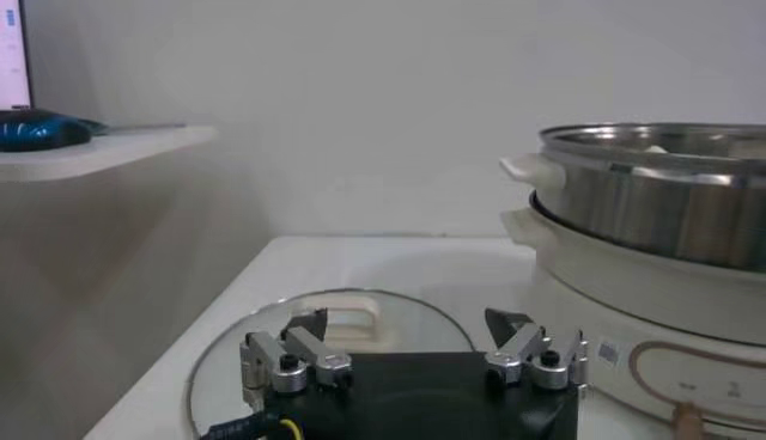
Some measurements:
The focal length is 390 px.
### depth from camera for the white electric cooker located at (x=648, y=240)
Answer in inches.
11.2 inches

